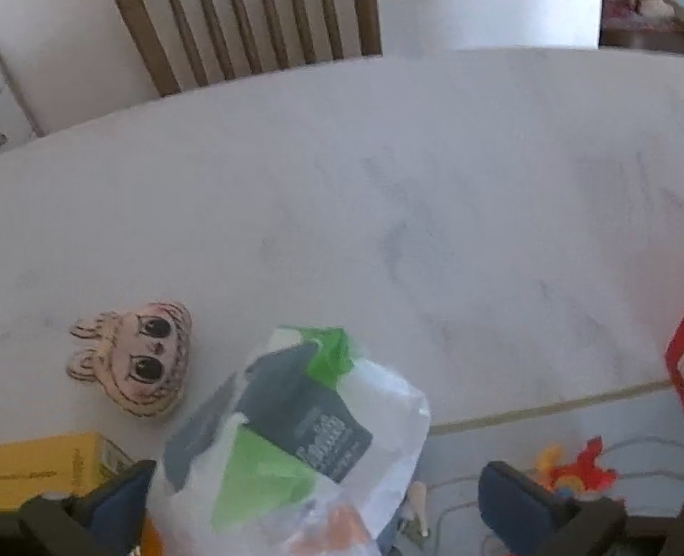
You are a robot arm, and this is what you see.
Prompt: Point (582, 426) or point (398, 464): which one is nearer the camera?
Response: point (398, 464)

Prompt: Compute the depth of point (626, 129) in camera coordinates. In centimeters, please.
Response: approx. 29.7 centimeters

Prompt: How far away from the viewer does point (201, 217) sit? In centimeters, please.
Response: approx. 29.3 centimeters

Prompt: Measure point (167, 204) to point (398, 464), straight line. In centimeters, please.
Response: approx. 23.4 centimeters

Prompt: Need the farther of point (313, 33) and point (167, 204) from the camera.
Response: point (313, 33)

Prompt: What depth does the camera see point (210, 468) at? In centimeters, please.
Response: approx. 10.8 centimeters

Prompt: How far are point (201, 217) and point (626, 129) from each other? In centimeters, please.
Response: approx. 26.6 centimeters

